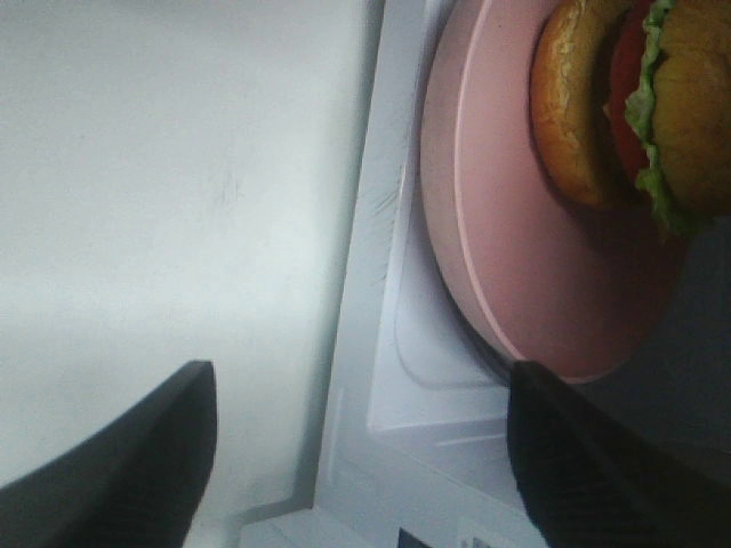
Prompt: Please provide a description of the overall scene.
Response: A close view shows a pink, rounded dish holding a burger with a bun, a red layer and green lettuce. The dish rests on a pale surface with a raised edge, beside a wide, plain, light-coloured area. Two dark gripper fingers are visible at the bottom of the view.

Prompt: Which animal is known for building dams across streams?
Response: The beaver is known for building dams across streams.

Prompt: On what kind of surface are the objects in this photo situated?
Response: A smooth, pale grey or white surface.

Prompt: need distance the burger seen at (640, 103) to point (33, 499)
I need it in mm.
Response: about 238 mm

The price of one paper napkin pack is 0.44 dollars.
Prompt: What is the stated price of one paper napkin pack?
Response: The stated price is 0.44 dollars.

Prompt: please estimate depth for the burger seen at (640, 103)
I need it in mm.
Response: about 231 mm

